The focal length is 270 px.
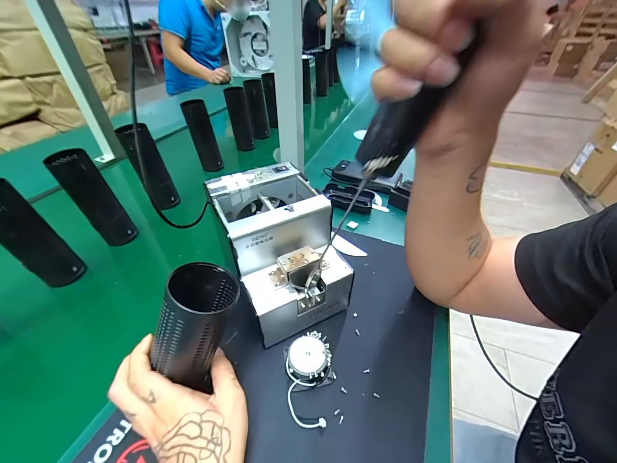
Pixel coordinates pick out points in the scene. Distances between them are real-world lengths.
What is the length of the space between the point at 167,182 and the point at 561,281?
0.628 metres

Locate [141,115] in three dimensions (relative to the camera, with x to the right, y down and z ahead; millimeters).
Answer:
(-664, -461, 1071)

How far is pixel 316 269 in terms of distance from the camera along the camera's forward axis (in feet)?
1.008

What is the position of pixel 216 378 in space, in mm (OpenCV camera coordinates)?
(-87, 137, 252)

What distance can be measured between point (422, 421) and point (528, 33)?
1.074 ft

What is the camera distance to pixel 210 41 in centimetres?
168.1

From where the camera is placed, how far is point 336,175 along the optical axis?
636 millimetres

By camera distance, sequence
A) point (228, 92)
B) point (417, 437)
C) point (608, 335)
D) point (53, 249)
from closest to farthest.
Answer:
point (608, 335)
point (417, 437)
point (53, 249)
point (228, 92)

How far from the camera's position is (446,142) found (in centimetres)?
19.1

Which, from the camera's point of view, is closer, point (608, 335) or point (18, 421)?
point (608, 335)

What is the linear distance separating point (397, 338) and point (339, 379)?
0.094 m

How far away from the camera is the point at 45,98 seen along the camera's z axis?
156.0cm

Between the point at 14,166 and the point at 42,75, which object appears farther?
the point at 42,75

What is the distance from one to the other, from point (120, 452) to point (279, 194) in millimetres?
323

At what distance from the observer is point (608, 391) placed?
0.169 metres

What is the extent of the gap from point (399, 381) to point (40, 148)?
1196 millimetres

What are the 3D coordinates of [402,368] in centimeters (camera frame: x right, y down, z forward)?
(11.1, 16.1, 31.7)

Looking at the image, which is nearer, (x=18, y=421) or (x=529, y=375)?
(x=18, y=421)

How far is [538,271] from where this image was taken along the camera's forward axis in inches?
9.33

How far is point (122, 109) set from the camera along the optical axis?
1.883m

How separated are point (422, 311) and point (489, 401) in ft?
3.138

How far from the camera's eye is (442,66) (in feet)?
0.462

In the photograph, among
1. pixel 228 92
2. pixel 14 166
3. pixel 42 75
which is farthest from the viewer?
pixel 42 75
